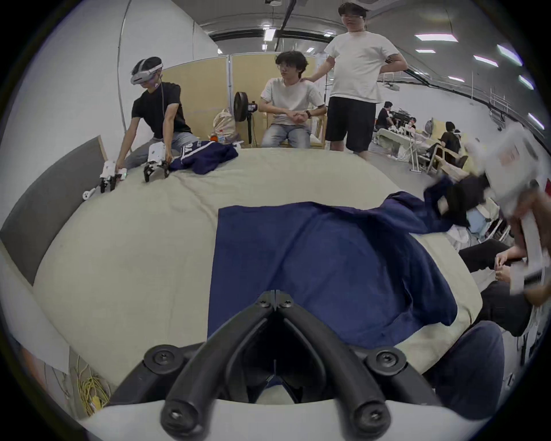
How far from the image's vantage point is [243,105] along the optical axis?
137.8 centimetres

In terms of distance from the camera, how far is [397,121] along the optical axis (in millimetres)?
3136

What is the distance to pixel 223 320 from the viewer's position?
0.763 ft

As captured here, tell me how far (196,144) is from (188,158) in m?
0.095

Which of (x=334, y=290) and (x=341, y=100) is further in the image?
(x=341, y=100)

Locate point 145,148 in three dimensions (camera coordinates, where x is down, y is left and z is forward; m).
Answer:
(-0.608, 1.087, 0.984)

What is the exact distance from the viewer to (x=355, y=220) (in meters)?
0.413

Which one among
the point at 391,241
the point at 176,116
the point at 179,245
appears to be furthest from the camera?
the point at 176,116

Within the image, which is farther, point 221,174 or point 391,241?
point 221,174

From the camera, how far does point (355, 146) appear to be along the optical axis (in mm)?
1104

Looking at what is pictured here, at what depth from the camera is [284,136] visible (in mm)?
1250

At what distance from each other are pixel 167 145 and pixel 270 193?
770 millimetres

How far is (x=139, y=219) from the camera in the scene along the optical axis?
1.439 feet

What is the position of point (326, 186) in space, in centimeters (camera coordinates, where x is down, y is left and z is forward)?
(-13.3, -19.4, 59.9)

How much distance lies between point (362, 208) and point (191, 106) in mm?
2081

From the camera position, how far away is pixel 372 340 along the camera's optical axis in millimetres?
198

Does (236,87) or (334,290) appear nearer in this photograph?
(334,290)

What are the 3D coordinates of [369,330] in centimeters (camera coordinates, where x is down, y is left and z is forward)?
(19.2, -16.6, 21.4)

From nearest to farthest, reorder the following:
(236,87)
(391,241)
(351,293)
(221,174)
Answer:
(351,293) → (391,241) → (221,174) → (236,87)

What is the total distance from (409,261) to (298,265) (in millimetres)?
244

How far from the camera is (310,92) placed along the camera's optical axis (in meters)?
1.073

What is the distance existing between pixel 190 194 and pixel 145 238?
233mm

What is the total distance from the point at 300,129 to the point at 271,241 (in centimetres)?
119.6
